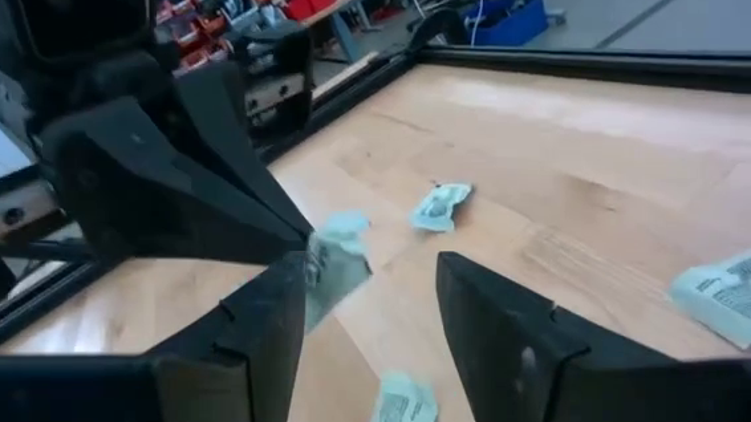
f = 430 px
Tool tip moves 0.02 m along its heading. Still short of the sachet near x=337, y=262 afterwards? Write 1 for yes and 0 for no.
0

